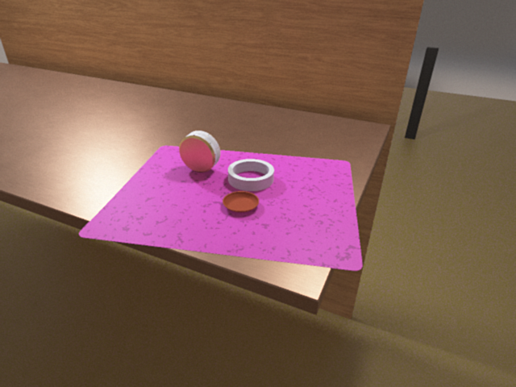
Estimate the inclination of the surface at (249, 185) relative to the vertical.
0 degrees
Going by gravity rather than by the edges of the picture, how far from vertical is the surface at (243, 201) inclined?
89 degrees
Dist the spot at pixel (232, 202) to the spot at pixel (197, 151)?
0.150 m
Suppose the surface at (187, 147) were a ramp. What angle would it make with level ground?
90 degrees
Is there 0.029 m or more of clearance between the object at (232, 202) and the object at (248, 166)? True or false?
False
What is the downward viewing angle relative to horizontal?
32 degrees
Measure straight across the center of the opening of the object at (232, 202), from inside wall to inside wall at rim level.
0.064 m
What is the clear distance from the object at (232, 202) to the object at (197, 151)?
0.096 m
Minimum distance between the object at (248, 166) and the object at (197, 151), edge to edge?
0.030 m
